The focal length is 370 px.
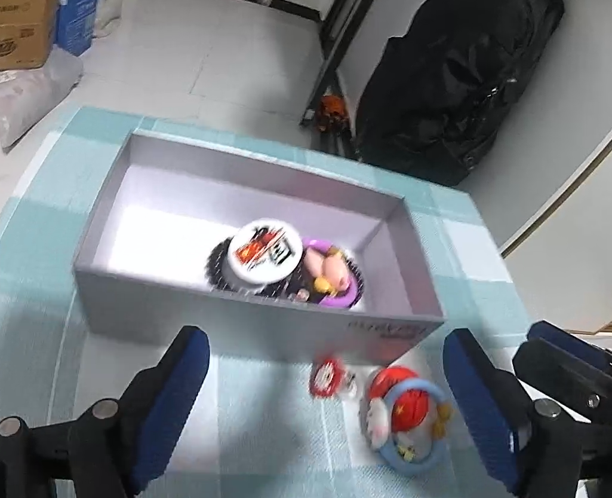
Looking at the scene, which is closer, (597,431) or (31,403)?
(597,431)

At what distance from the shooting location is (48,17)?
2.074 ft

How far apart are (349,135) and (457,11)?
0.699 metres

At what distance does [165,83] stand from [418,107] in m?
0.906

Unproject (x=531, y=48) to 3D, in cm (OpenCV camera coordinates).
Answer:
(30.6, -27.4, 37.9)

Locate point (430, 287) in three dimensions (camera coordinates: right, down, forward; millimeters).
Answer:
(69, 22, 197)

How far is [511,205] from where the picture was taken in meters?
0.488

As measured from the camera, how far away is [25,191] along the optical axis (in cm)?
19.3

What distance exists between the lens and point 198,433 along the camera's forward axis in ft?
0.518

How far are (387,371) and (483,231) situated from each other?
0.769ft

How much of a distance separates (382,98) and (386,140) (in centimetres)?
8.0

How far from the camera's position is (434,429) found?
0.198 meters

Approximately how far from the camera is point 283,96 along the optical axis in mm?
1263

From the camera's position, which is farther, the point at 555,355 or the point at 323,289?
the point at 323,289

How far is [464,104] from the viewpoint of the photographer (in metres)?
0.459

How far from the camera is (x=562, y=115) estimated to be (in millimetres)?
397

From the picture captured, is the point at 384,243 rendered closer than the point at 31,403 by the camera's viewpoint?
No

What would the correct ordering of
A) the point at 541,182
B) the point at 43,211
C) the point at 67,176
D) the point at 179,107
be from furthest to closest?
the point at 179,107 → the point at 541,182 → the point at 67,176 → the point at 43,211

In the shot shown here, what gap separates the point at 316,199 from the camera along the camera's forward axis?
23.4 cm

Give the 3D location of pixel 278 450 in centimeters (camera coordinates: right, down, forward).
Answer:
(-1.5, 10.2, 16.6)

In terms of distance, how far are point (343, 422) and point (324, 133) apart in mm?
1047

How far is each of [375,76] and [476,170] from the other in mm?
257

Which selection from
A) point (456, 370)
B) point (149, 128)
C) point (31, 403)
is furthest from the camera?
point (149, 128)
